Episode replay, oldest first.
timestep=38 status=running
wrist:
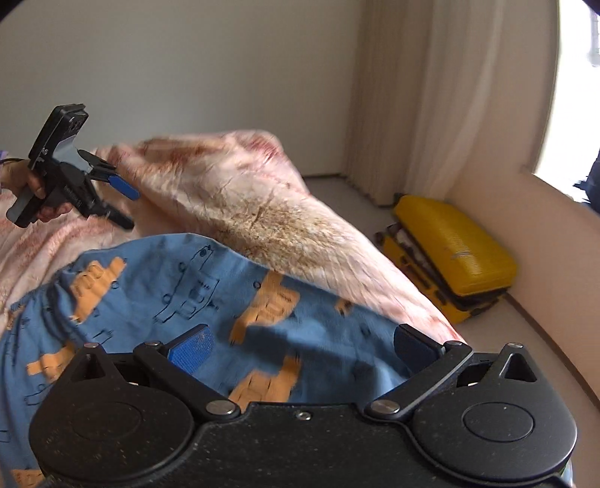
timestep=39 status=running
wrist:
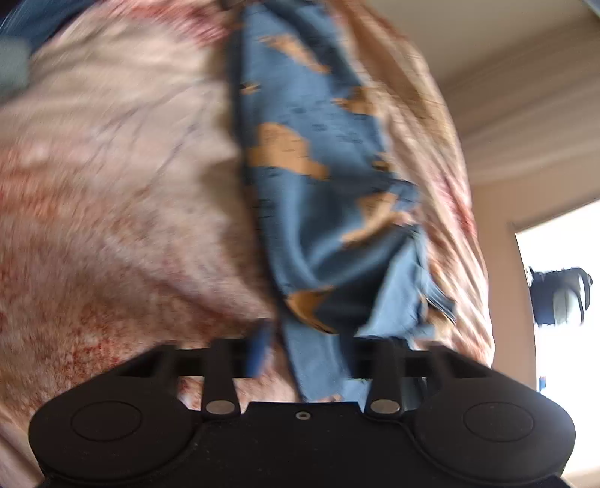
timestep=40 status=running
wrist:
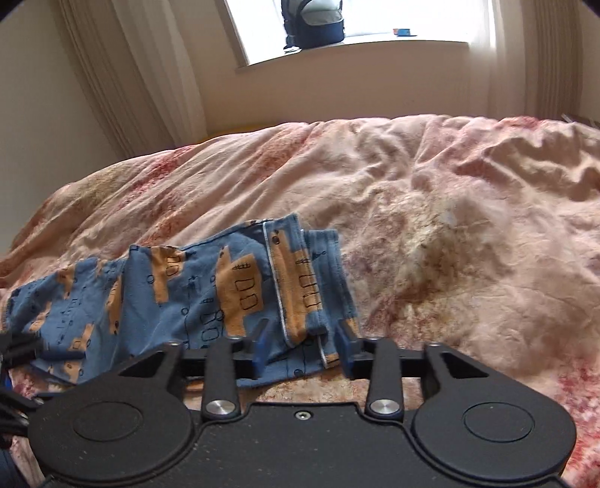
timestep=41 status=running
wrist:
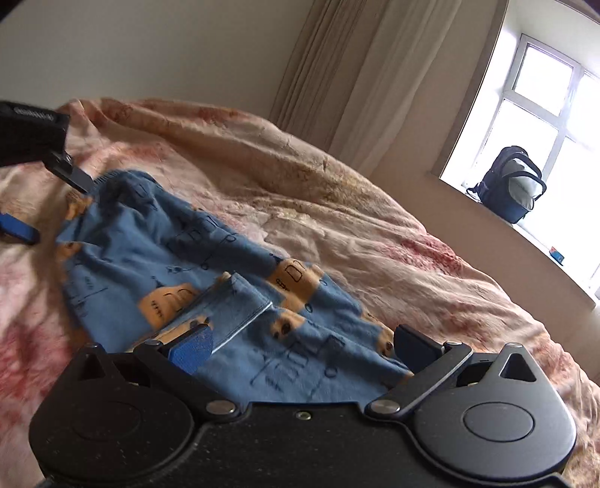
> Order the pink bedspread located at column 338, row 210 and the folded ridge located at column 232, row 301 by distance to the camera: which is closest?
the folded ridge
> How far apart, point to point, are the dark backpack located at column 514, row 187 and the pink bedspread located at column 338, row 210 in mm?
1437mm
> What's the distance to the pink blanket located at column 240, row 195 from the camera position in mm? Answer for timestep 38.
383mm
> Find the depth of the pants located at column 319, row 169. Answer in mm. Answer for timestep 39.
232mm
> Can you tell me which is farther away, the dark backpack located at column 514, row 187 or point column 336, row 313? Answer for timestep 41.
the dark backpack located at column 514, row 187
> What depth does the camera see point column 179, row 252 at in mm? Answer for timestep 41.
251mm
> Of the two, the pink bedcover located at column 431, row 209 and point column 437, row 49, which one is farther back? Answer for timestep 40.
point column 437, row 49
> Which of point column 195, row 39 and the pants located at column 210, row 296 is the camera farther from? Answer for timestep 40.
point column 195, row 39
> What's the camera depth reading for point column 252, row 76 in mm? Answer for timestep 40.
1409mm
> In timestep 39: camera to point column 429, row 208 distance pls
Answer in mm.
354mm
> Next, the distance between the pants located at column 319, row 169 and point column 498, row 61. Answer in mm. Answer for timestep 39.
2350mm
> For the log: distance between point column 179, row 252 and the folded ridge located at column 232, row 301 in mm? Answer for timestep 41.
89mm
